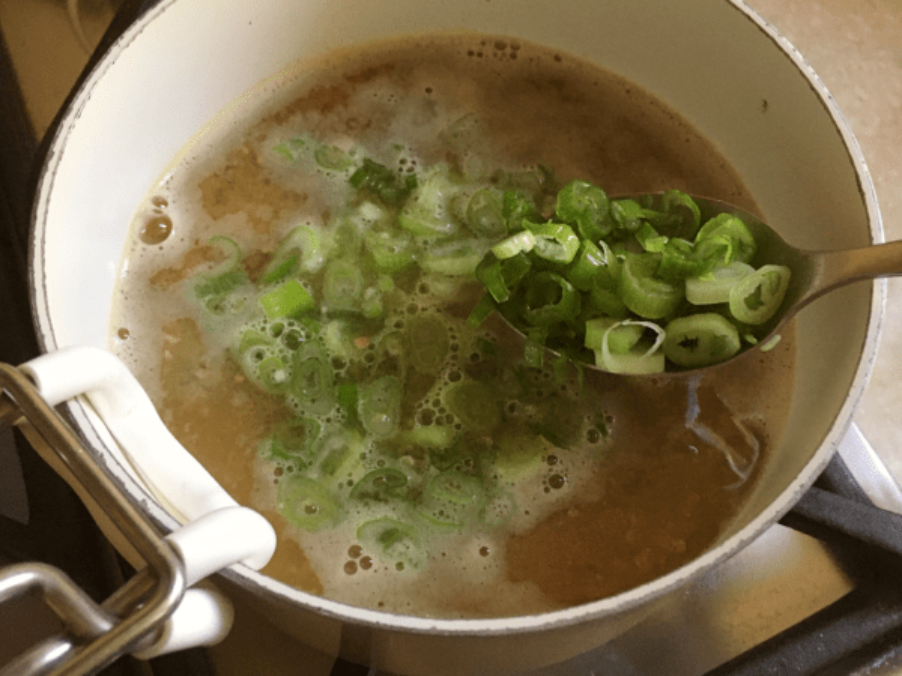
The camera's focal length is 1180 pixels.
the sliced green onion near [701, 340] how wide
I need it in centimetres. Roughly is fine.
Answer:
Around 1 cm.
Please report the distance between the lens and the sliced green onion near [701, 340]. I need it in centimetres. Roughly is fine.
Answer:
Around 26 cm.
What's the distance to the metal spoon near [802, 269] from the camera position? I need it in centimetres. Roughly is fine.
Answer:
Around 25 cm.
